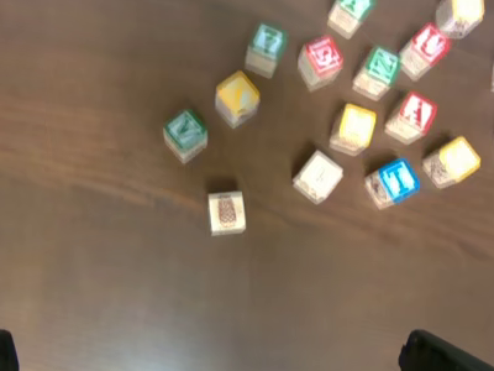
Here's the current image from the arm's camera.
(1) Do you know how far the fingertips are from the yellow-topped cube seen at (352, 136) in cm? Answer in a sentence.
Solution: I'd put it at 32.4 cm.
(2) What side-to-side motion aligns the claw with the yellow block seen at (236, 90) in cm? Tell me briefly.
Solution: Approximately 2.8 cm to the right.
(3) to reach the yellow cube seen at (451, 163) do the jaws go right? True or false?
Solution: True.
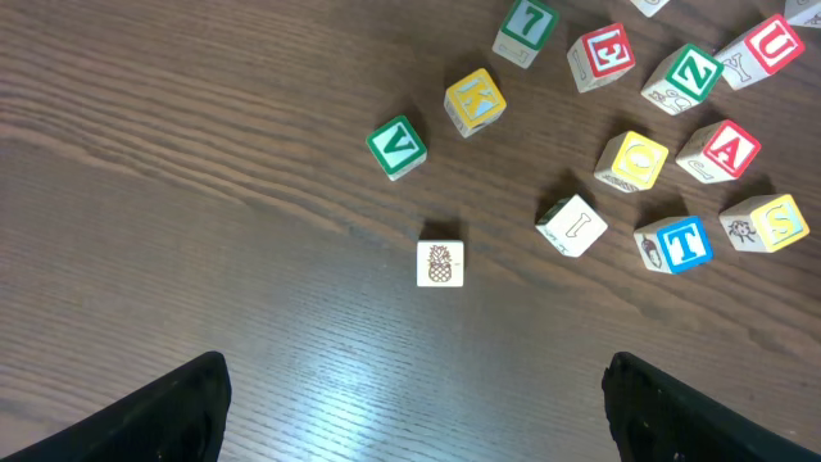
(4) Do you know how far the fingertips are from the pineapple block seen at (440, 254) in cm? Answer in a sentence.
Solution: I'd put it at 17.9 cm.
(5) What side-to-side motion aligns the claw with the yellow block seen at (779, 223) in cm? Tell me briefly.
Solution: Approximately 23.9 cm to the right.
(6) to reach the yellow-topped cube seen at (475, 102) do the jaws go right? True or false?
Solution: True.
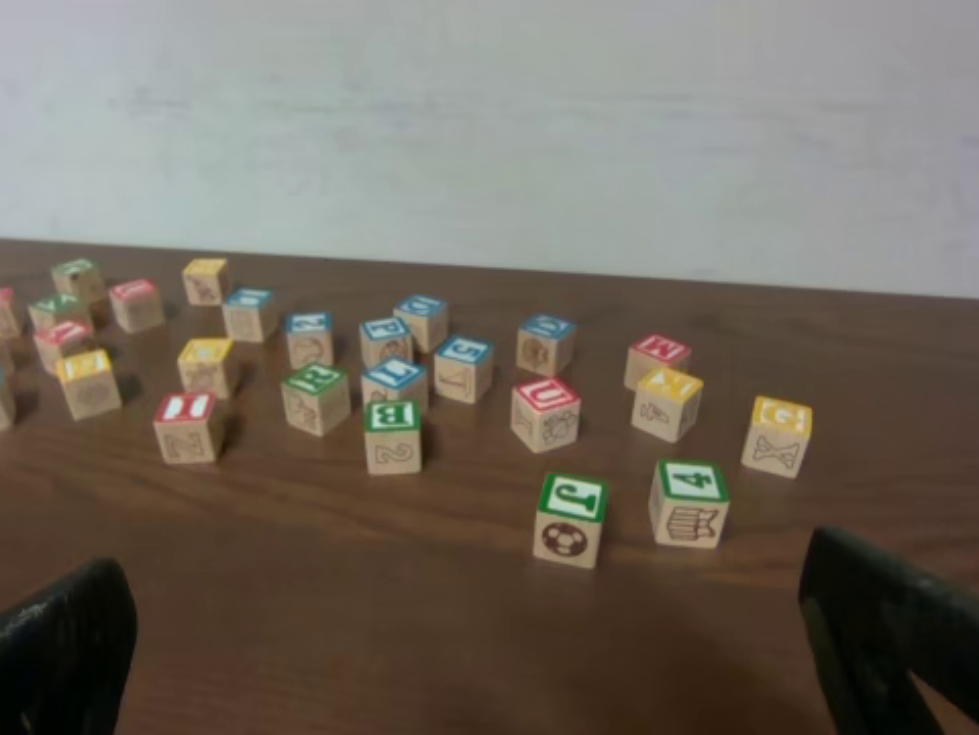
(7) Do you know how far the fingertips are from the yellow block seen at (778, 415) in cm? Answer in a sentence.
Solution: I'd put it at 33.2 cm.
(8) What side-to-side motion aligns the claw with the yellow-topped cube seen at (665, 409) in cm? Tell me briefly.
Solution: Approximately 12.7 cm to the right.
